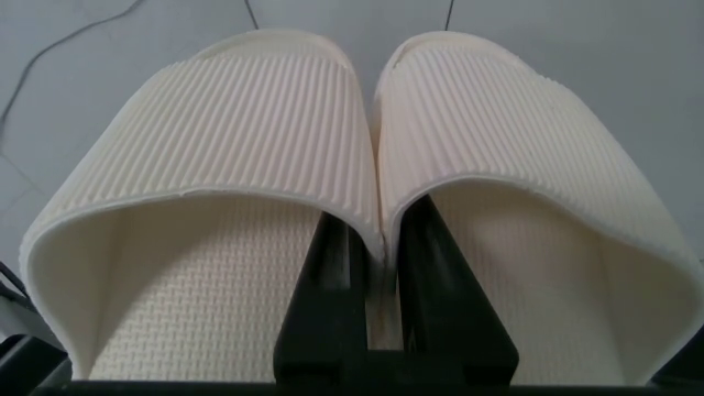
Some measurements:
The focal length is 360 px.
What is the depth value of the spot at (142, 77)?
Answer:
Approximately 79.6 cm.
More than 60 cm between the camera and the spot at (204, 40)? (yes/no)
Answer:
Yes
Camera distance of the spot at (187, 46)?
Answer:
Approximately 79.9 cm.
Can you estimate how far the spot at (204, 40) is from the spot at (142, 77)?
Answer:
Best guess: 15.9 cm.
